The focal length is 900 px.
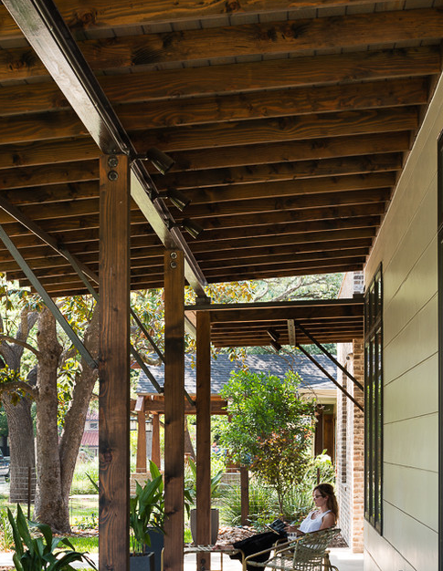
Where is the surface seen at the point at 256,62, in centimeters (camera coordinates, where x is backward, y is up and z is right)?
(-456, 112, 18)

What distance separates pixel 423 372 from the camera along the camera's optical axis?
182 inches

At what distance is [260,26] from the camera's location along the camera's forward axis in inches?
163

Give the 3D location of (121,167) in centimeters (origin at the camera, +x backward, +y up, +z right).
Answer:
(-481, 62, -53)

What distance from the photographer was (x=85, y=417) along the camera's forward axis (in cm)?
1389

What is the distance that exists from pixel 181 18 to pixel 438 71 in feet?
4.64

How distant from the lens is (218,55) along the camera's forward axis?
415 cm

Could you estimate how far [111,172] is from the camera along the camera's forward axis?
4809 millimetres

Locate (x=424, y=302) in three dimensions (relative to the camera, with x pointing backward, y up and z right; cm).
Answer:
(-469, -9, 107)

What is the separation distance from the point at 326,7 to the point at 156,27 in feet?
2.55

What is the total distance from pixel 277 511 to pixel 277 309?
6.06 metres

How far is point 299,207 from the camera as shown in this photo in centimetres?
673

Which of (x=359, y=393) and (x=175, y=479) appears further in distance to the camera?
(x=359, y=393)

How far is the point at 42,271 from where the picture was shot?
26.7 ft

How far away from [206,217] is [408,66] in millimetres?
2703

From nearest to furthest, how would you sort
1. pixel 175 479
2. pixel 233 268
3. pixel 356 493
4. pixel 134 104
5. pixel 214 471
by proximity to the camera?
1. pixel 134 104
2. pixel 175 479
3. pixel 233 268
4. pixel 356 493
5. pixel 214 471

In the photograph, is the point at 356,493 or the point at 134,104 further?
the point at 356,493

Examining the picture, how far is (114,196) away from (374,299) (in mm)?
3847

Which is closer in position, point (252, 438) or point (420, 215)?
point (420, 215)

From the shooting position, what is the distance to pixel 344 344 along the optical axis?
15277 millimetres

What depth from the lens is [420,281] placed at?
4865 millimetres

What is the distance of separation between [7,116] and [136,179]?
0.78m

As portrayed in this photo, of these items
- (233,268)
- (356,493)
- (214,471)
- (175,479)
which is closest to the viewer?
(175,479)
